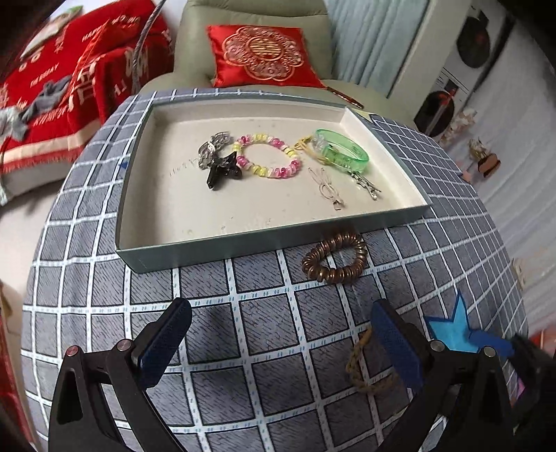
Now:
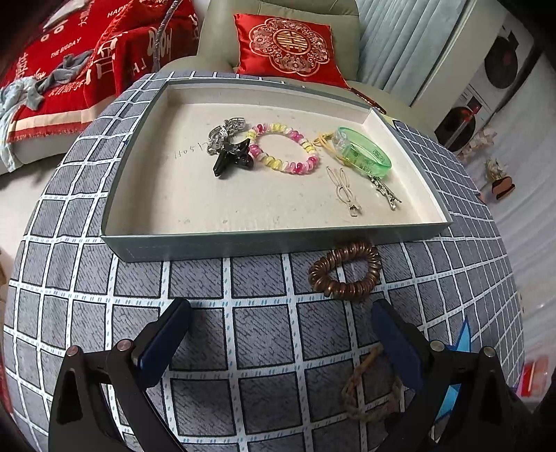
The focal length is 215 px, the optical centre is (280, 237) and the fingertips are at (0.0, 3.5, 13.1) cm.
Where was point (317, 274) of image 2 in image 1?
[309, 263]
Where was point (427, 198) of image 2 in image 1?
[407, 184]
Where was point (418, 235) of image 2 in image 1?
[401, 220]
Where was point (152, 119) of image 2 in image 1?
[144, 141]
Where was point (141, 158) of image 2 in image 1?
[140, 179]
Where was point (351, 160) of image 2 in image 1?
[330, 159]
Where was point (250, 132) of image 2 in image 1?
[235, 145]
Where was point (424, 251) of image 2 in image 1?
[409, 234]
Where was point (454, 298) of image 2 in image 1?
[444, 274]
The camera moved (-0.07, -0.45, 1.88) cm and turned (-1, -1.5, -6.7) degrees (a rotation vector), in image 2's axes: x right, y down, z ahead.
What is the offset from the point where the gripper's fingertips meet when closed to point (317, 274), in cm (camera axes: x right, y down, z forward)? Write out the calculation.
In image 1: (309, 263)
Lens distortion: small
With the camera's turn undone = (309, 263) rotated by (1, 1.5, 6.7) degrees = (312, 263)
Parallax in y = 263 - 274 = -11 px
Pixels from centre = 263 - 237 = 26 px
Depth = (focal length * move down - pixels from centre * move ahead) / parallax = (215 * (-0.45) - 26 * 1.88) / (-11) = (-96.75 - 48.88) / (-11) = -145.63 / (-11) = 13.2 cm
Right of the camera = (x - centre x) * depth / focal length = (317 - 280) * 13.2 / 215 = 2.3 cm
Down from the camera = (y - centre y) * depth / focal length = (274 - 237) * 13.2 / 215 = 2.3 cm
From the fingertips = (right, down, depth) - fingertips = (2.3, 2.3, 13.2) - (0.0, 3.5, 13.1) = (2.3, -1.2, 0.1) cm
Would the fingertips close on that exact spot? maybe
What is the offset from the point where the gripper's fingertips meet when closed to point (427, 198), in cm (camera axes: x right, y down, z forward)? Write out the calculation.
In image 1: (407, 184)
Lens distortion: too large to triangulate
Depth: about 19.9 cm
Right of the camera: about 16.7 cm
Down from the camera: about -4.5 cm
From the fingertips = (right, down, depth) - fingertips = (16.7, -4.5, 19.9) - (0.0, 3.5, 13.1) = (16.7, -8.0, 6.8) cm
Would the fingertips close on that exact spot? no
